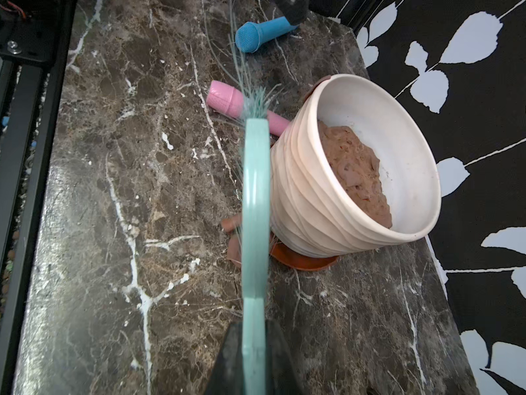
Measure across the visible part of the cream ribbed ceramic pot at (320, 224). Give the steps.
Real size ≈ 19.0 cm
Edges: (332, 76), (363, 250)
Size in pixels = sqrt((363 - 332)^2 + (250 - 76)^2) = 177 px
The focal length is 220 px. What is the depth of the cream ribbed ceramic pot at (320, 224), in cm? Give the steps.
Distance from the camera = focal length * real size / size in pixels = 220 * 19.0 / 177 = 23.6 cm
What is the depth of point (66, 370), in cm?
22.3
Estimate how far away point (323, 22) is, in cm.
66.1
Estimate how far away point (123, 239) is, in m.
0.279
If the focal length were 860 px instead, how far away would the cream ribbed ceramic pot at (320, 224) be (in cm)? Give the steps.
Distance from the camera = focal length * real size / size in pixels = 860 * 19.0 / 177 = 92.3 cm
